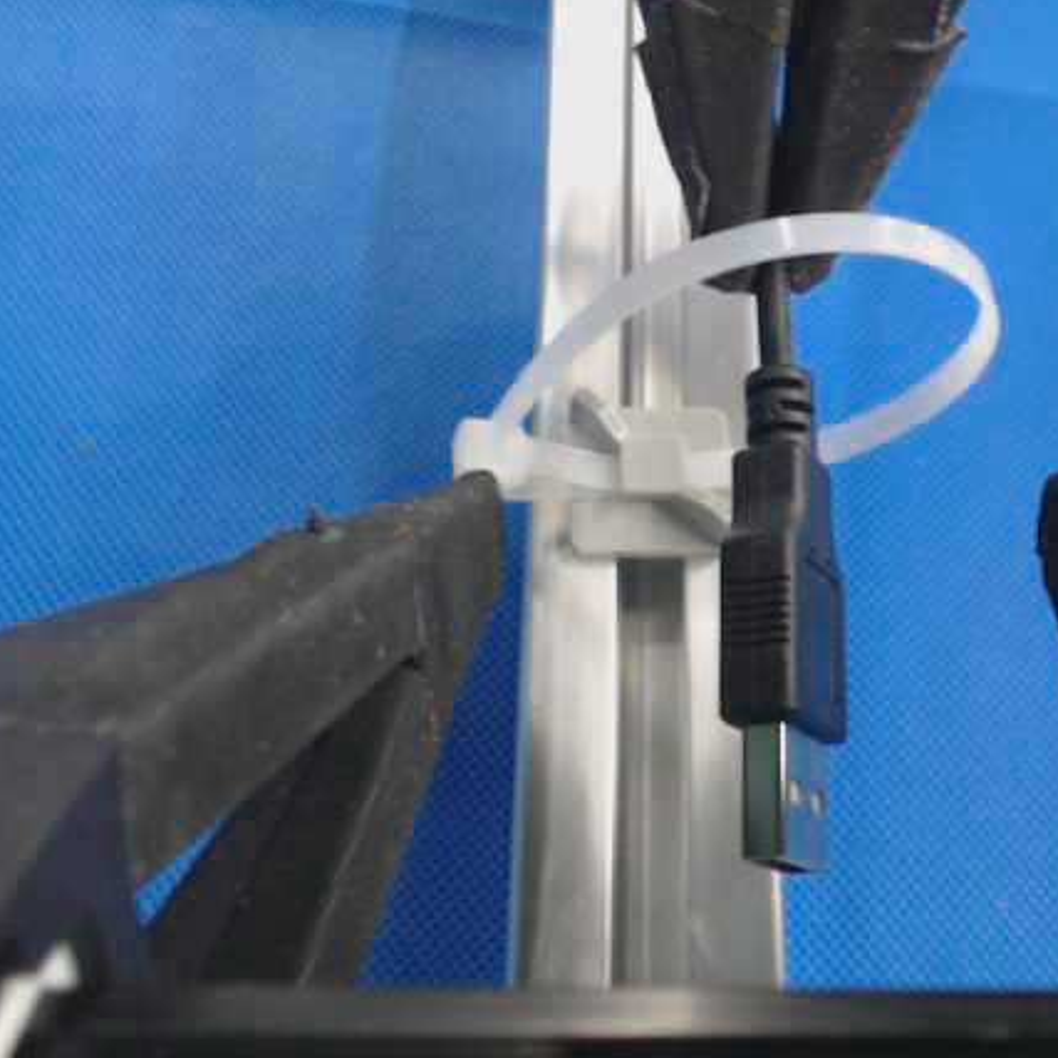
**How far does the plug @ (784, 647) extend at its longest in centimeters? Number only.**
5.0

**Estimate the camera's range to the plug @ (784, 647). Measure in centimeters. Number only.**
14.6

